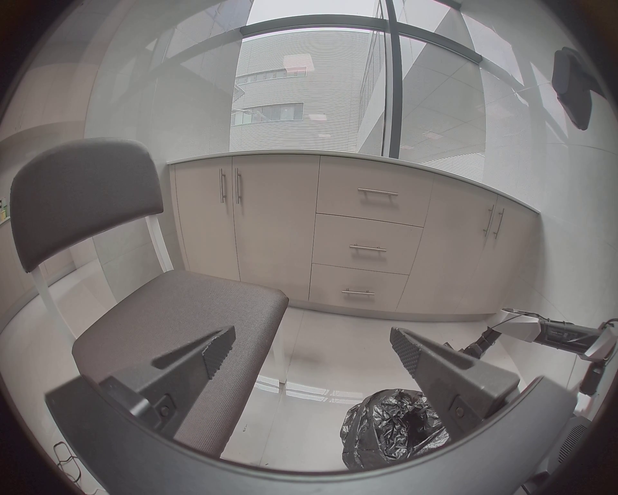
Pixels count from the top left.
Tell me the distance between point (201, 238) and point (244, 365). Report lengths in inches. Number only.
30.6
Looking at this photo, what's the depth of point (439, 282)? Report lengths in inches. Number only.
26.2
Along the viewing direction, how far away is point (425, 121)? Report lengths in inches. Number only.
30.0
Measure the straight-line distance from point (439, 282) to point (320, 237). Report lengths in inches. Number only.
24.2
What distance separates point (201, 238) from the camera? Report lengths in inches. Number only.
30.5
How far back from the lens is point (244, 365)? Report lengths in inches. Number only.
7.6
